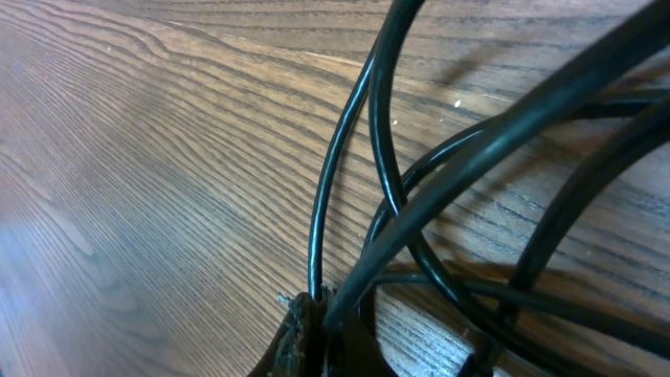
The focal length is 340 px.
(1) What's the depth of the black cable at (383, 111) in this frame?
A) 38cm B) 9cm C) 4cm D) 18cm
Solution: B
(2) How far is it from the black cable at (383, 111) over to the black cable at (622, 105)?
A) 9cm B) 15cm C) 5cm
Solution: C
